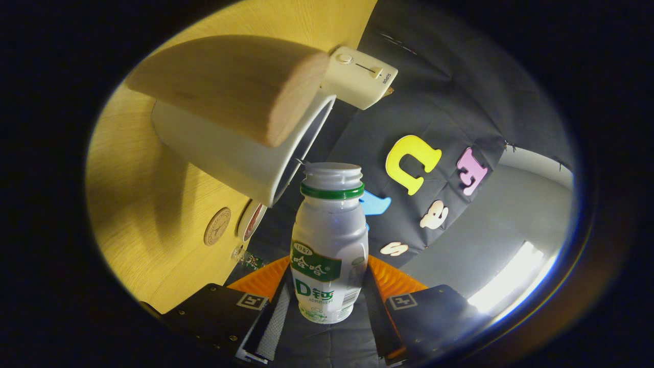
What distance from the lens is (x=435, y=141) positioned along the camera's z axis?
80.2 centimetres

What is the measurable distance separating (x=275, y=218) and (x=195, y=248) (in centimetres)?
72.9

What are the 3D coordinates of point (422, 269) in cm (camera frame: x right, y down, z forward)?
(81.2, 79.1, 115.8)

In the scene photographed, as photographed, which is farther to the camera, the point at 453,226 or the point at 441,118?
the point at 453,226

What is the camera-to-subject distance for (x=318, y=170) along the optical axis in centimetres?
9.2

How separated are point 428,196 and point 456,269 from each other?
1.120 meters

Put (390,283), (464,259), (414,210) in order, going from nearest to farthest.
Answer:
1. (390,283)
2. (414,210)
3. (464,259)

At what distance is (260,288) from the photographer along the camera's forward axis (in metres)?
0.083

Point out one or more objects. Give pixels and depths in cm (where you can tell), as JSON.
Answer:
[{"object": "bottle", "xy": [329, 245], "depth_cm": 9.2}, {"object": "round wooden coaster", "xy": [217, 226], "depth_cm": 28.4}, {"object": "cup", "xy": [240, 148], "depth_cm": 6.2}, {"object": "little cream-coloured gadget", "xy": [360, 76], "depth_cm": 30.7}, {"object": "wooden table", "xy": [138, 204]}, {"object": "rounded wooden block", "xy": [230, 82]}]

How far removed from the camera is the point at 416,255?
114.7 cm

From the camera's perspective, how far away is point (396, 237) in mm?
1047

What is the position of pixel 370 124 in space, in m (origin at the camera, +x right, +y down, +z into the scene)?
(0.197, -0.377, 0.757)

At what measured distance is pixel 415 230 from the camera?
1035 mm

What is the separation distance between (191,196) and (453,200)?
1.335 metres

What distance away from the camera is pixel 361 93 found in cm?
36.6

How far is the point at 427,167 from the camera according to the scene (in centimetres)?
86.5

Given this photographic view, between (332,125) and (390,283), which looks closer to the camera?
(390,283)

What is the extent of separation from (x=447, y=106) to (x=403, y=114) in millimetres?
347
